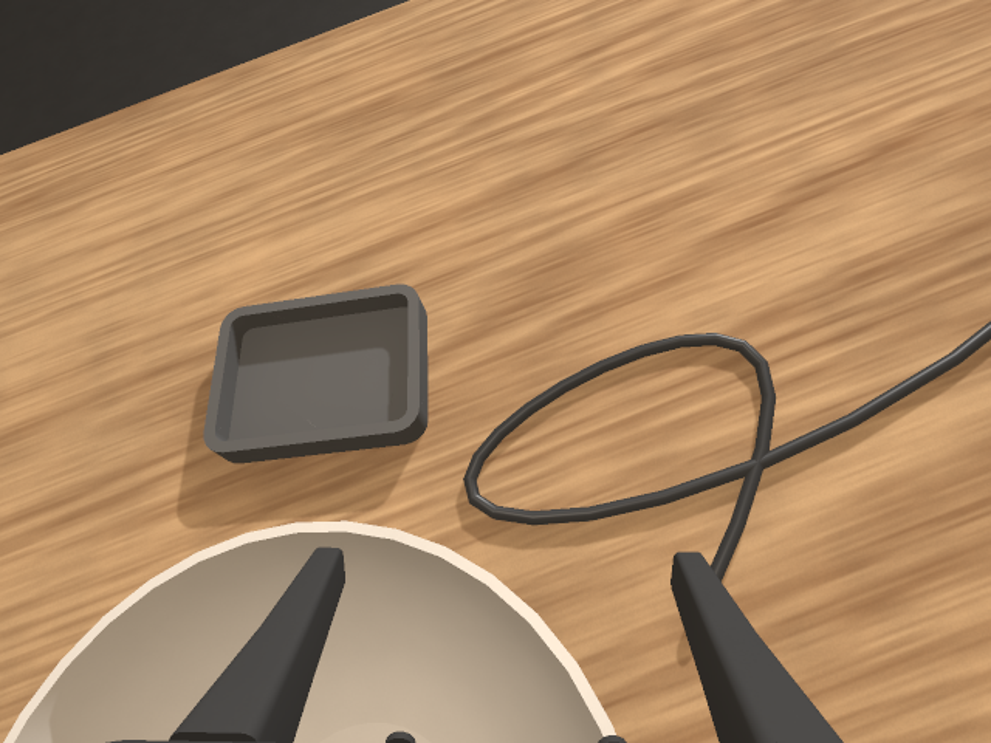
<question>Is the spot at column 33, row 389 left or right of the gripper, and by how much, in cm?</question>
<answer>left by 22.7 cm</answer>
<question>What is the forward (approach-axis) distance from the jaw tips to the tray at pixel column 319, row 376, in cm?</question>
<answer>12.5 cm</answer>
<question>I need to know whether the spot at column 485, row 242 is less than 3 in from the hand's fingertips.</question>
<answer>nope</answer>
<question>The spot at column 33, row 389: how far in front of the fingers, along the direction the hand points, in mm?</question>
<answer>145 mm</answer>
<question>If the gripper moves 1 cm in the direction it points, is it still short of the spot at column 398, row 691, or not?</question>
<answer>yep</answer>
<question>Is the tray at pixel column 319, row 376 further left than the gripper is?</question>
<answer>yep</answer>
